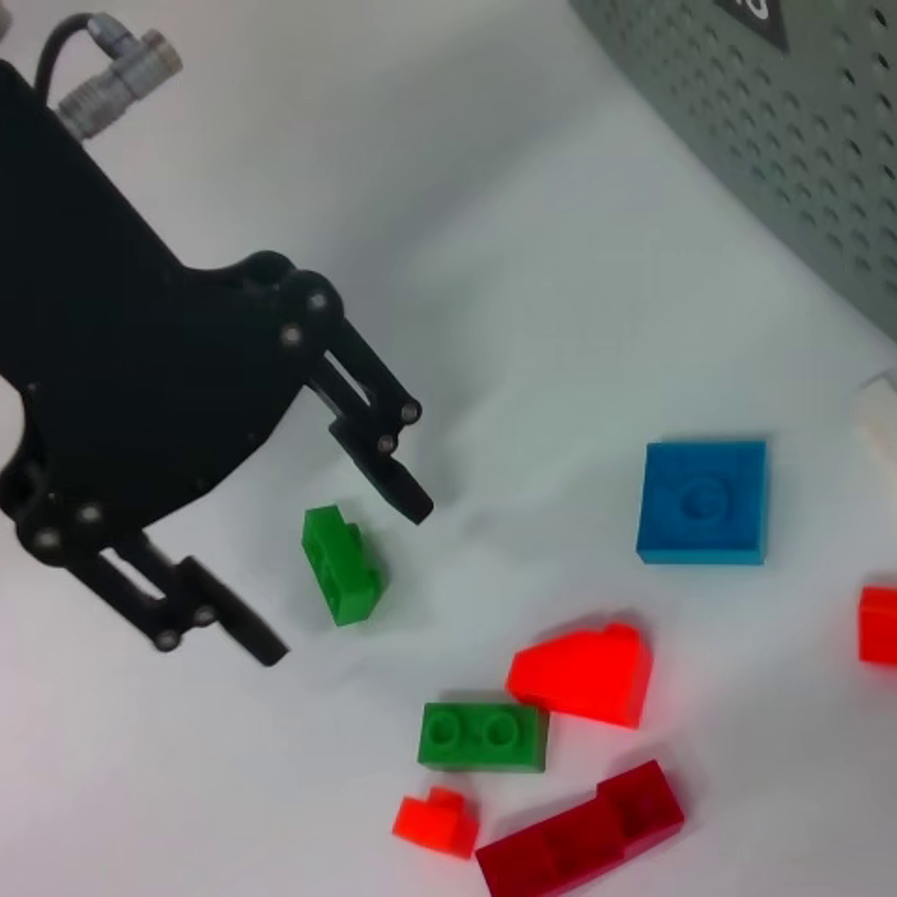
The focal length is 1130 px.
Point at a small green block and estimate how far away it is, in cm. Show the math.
Pixel: (341, 563)
Edges: (318, 508), (365, 618)
Apparent span = √((365 - 318)² + (618 - 508)²) = 120 px
Actual span ≈ 3.5 cm
Distance from the camera = focal length × actual span / apparent span = 1130 × 3.5 / 120 = 33.0 cm
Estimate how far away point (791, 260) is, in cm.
32.8
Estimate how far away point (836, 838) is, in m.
0.259
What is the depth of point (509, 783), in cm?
29.0
